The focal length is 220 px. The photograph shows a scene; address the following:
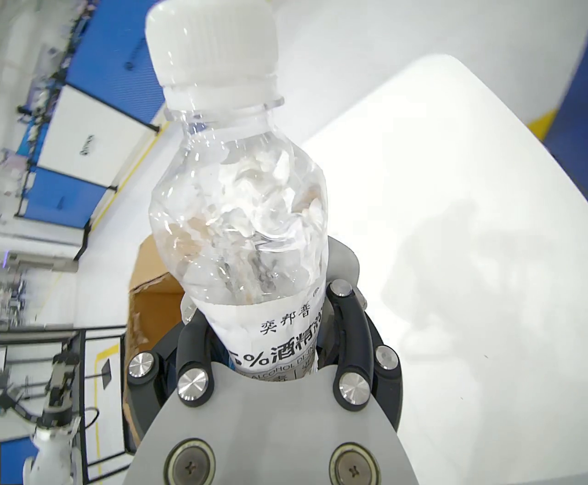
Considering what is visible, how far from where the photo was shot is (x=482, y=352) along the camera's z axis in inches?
9.65

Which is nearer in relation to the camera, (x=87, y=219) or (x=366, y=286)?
(x=366, y=286)

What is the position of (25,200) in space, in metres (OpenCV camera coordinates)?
(-3.682, -0.580, 3.121)

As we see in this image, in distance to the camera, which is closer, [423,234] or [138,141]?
[423,234]

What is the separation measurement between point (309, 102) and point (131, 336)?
58.94 inches

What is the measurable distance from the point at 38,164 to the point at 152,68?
201.0 centimetres

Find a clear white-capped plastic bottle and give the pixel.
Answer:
(240, 220)

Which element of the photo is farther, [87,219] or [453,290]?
[87,219]

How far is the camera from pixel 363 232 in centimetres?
36.7

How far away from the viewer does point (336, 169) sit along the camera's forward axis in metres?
0.42

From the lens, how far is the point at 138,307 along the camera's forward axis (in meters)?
0.50

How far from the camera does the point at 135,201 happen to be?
115.50 inches

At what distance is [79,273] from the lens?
3.84m

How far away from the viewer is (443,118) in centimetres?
31.5

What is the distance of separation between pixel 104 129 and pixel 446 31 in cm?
346.1

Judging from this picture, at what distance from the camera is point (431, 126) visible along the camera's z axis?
1.067 feet

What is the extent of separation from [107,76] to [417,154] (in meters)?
3.17

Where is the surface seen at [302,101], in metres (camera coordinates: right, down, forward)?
(0.165, -0.903, 1.415)
